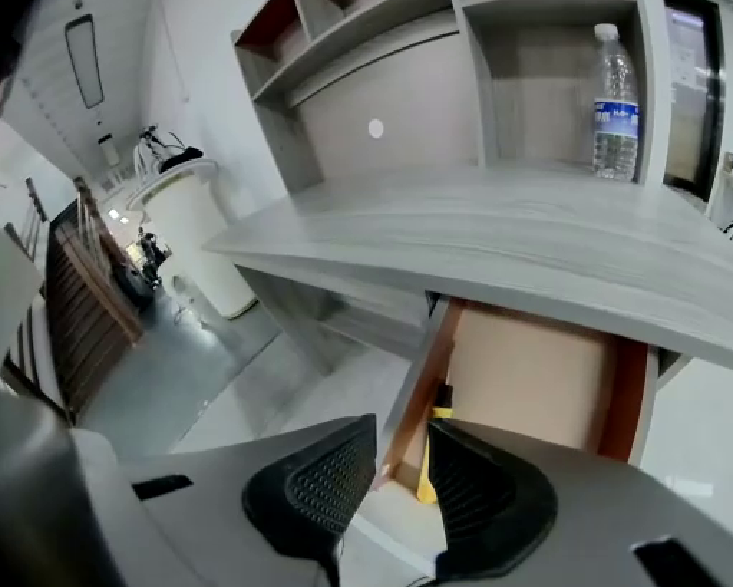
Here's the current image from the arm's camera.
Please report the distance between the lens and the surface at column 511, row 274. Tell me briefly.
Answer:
The range from the camera to the surface at column 511, row 274 is 9 centimeters.
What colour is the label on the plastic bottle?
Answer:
The label is mostly blue, with some white.
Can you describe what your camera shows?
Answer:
Your gripper is in front of a grey desk with an open drawer holding a yellow and black object, with a plastic bottle on a shelf above and a staircase in the background to the left.
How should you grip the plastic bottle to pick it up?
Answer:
Gently around its middle, without squeezing hard.
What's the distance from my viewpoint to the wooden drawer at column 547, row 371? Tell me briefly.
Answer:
From the lens, the wooden drawer at column 547, row 371 is about 15 centimeters away.
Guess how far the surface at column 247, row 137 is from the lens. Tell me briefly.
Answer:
The distance from the camera to the surface at column 247, row 137 is 83 centimeters.
